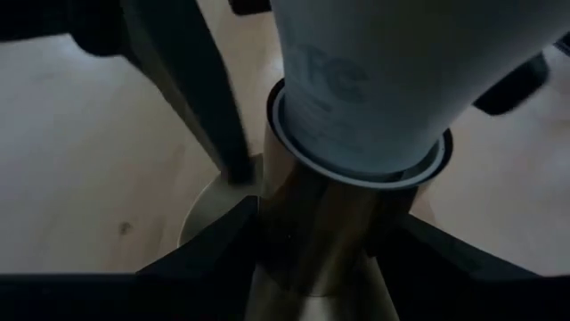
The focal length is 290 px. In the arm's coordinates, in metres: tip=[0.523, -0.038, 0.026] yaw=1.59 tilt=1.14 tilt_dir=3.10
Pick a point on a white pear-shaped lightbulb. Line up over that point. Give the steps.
White pear-shaped lightbulb: at (357, 89)
Spot straight below the gripper: (303, 245)
Error right in the picture ≈ -0.006 m, ignoring height (the point only appears right of the landing spot because of the viewpoint)
Error up in the picture ≈ -0.022 m, ignoring height (the point only appears above the landing spot because of the viewpoint)
Picture right, in the arm's axes = (cos(yaw), sin(yaw)) = (cos(1.59), sin(1.59)) = (-0.019, 1.000)
Picture up, in the arm's axes = (-sin(yaw), cos(yaw)) = (-1.000, -0.019)
Move = error right × picture right + error up × picture up = -0.006 × (-0.019, 1.000) + (-0.022) × (-1.000, -0.019) = (0.022, -0.006) m
Target = tip + move = (0.523, -0.038) + (0.022, -0.006) = (0.545, -0.044) m
Distance to move = √(0.022² + (-0.006)²) = 0.023 m
Lined up already (within 0.02 m)? 0.023 ≥ 0.02, so no
